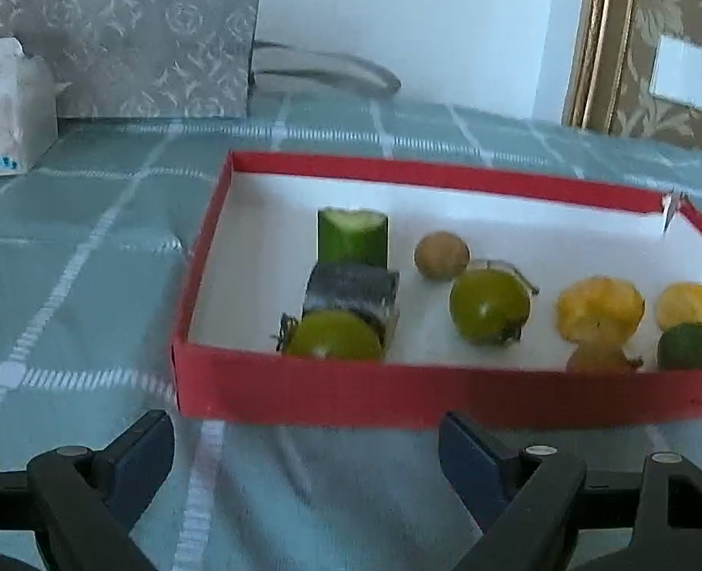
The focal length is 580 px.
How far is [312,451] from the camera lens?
0.641 ft

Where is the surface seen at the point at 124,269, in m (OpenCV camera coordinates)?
(-0.114, -0.008, 0.277)

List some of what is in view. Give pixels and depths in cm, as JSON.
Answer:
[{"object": "grey bag", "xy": [136, 47], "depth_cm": 45.3}, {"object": "brown fruit", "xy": [441, 255], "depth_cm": 28.1}, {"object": "red-walled tray", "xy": [468, 386], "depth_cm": 19.5}]

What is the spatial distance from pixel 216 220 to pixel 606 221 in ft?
0.878

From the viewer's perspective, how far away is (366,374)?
0.188 m

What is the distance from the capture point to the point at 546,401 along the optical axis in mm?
202

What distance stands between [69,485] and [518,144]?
21.46 inches

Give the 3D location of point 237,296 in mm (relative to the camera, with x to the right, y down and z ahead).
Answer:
(-53, 5, 268)

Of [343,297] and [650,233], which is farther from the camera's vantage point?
[650,233]

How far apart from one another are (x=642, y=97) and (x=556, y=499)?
0.820 m

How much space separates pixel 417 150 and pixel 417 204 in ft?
0.460

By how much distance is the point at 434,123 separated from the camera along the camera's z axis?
0.574 meters

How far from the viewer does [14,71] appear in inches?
13.06

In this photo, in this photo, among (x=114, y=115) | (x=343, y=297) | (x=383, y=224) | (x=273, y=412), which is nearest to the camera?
(x=273, y=412)

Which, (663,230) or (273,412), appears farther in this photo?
(663,230)

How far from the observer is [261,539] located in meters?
0.161

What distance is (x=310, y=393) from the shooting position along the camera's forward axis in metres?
0.192

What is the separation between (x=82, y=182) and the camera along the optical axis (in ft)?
1.196
